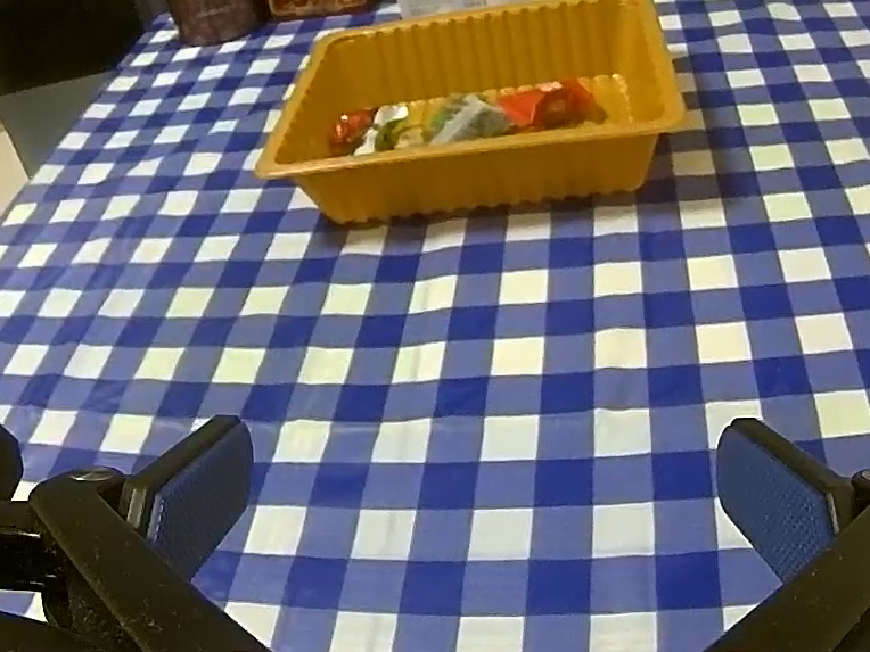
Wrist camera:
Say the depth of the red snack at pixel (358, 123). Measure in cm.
Seen from the camera, the red snack at pixel (358, 123) lies at a depth of 62.8 centimeters.
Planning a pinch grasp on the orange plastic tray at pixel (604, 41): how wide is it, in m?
In reality, the orange plastic tray at pixel (604, 41) is 0.277 meters wide.
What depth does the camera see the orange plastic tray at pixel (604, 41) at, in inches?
The orange plastic tray at pixel (604, 41) is at a depth of 26.5 inches.
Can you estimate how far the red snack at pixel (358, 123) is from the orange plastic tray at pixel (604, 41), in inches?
The distance separating the orange plastic tray at pixel (604, 41) and the red snack at pixel (358, 123) is roughly 8.2 inches.
